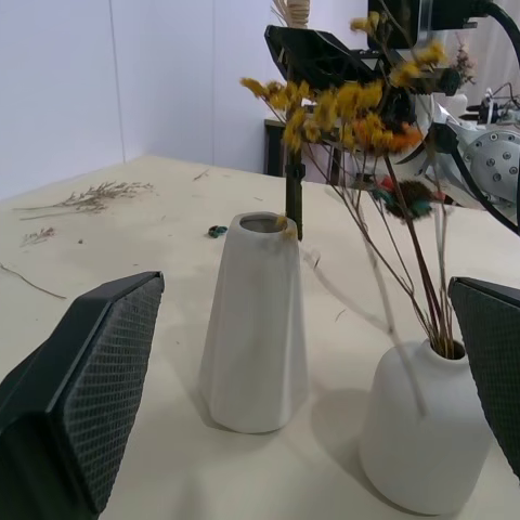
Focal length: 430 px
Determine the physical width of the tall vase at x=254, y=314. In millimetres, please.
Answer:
61 millimetres
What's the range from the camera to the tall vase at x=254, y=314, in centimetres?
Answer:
25.5 centimetres
